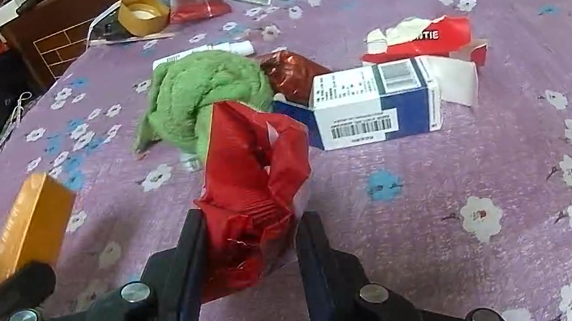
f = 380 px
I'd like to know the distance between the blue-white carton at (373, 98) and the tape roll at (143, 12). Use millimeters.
Approx. 419 mm.
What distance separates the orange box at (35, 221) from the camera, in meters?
Approx. 0.157 m.
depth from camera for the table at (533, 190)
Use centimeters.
Approx. 15.3 cm.
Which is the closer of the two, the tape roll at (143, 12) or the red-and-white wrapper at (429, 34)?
The red-and-white wrapper.
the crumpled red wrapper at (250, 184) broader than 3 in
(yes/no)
No.
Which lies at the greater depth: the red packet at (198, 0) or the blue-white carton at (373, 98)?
The red packet.
